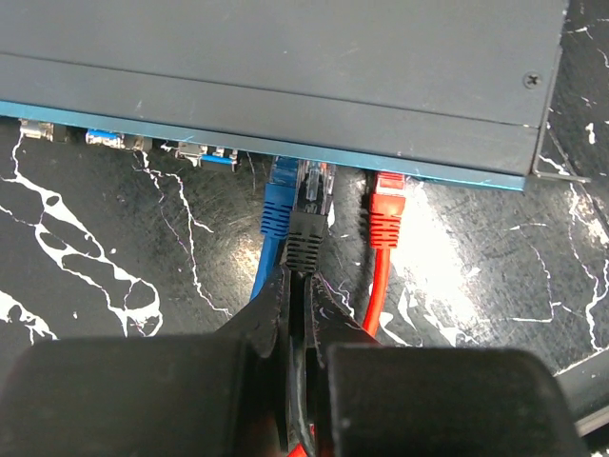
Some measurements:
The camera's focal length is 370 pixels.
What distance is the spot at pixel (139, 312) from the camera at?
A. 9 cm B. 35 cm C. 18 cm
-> C
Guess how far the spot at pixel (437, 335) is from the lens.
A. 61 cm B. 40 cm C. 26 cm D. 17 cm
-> D
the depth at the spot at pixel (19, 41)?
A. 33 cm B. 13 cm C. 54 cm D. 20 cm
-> B
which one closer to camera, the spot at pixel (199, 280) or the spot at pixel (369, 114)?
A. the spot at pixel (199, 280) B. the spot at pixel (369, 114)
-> B
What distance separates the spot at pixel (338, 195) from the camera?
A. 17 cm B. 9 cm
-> A
